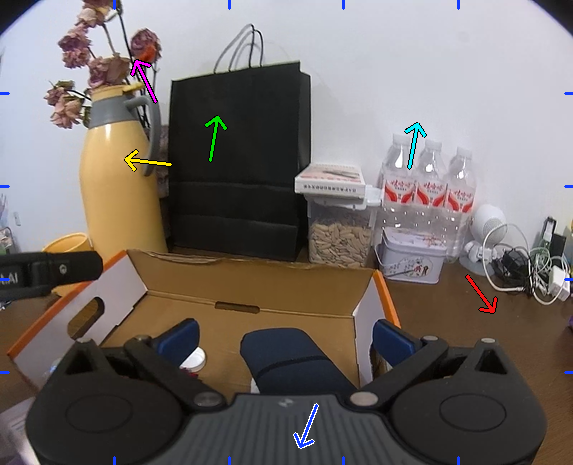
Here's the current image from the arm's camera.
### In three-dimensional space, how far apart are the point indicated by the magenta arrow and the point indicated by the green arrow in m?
0.187

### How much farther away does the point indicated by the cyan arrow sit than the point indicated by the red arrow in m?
0.090

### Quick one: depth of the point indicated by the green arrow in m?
0.387

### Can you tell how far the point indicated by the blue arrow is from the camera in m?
0.041

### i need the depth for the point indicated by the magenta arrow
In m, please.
0.299

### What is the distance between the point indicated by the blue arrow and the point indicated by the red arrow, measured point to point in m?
0.420

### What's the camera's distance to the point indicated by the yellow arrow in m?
0.321

